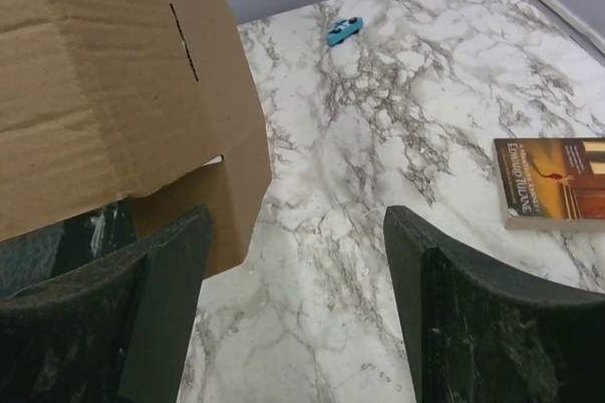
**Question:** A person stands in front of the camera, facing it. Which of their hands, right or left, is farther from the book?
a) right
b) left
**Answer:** a) right

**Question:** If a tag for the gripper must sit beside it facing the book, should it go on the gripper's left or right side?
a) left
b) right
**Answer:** b) right

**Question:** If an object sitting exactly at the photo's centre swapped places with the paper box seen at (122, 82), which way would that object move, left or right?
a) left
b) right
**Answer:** a) left

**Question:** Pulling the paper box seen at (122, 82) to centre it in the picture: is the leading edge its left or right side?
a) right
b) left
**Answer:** a) right

